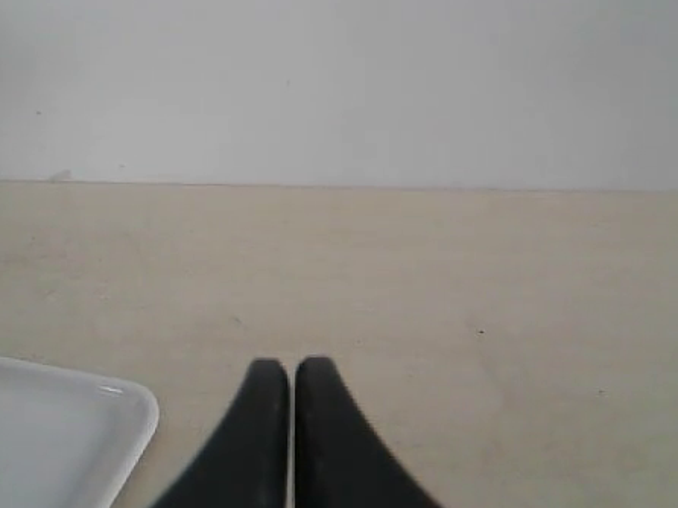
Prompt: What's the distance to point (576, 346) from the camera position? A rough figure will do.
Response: About 50 cm from the camera.

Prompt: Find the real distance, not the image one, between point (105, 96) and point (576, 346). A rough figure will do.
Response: About 44 cm, straight-line.

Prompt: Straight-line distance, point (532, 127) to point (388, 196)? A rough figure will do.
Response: 14 cm

